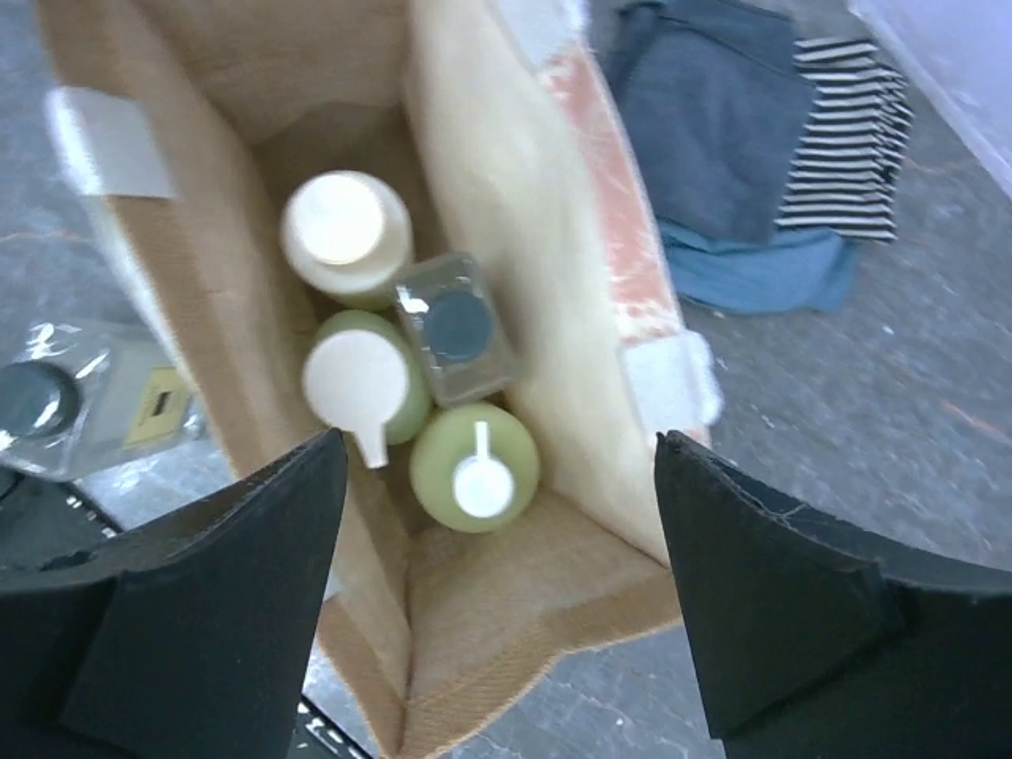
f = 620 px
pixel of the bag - [522, 252]
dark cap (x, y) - [456, 329]
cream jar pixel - [339, 230]
